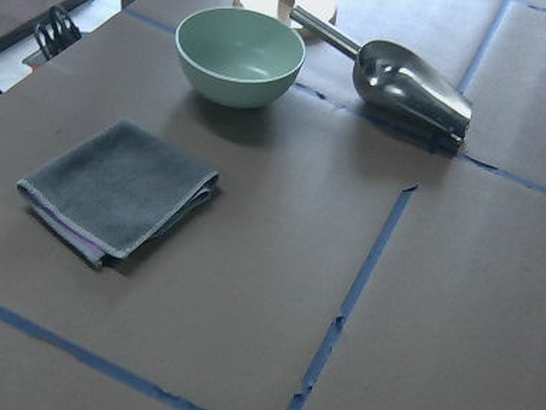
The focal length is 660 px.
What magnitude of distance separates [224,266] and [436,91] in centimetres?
33.5

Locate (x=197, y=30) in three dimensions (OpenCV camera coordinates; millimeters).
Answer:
(-80, -186, 726)

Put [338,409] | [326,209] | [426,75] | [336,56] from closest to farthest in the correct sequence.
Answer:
[338,409] → [326,209] → [426,75] → [336,56]

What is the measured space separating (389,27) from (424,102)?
213mm

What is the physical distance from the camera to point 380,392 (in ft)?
1.626

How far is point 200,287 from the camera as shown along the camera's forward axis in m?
0.545

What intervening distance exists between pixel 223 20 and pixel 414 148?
25.2 centimetres

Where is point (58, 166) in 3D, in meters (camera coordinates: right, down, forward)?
(-0.189, -0.033, 0.598)

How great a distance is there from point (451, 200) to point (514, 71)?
29.4 centimetres

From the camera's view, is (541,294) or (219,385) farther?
(541,294)

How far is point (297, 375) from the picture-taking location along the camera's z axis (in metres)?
0.497

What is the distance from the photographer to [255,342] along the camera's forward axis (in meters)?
0.513

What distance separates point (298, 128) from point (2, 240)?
31.6 centimetres

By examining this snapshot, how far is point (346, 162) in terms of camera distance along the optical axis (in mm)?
684

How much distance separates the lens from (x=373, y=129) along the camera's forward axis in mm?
729

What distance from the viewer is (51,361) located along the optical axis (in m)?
0.481

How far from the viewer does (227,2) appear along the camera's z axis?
0.878 meters

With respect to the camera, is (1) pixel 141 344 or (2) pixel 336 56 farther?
(2) pixel 336 56

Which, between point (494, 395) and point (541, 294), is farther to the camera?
point (541, 294)

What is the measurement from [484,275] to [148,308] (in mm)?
303

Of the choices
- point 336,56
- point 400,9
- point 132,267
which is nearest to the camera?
point 132,267

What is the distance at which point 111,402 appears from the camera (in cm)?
46.3

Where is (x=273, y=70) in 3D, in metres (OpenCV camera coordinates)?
(0.001, -0.148, 0.742)
